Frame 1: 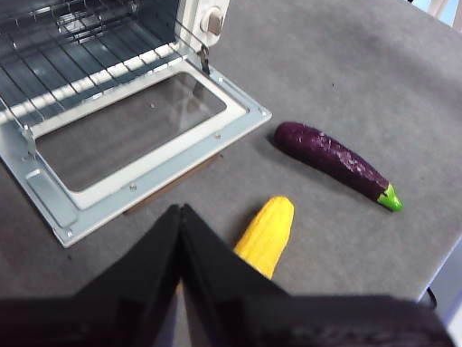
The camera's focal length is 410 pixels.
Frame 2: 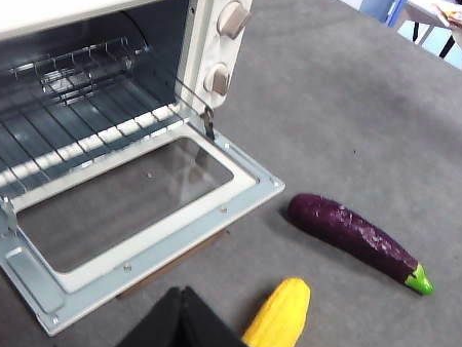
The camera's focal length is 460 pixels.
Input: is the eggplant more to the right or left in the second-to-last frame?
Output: right
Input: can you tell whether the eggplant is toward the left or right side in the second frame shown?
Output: right
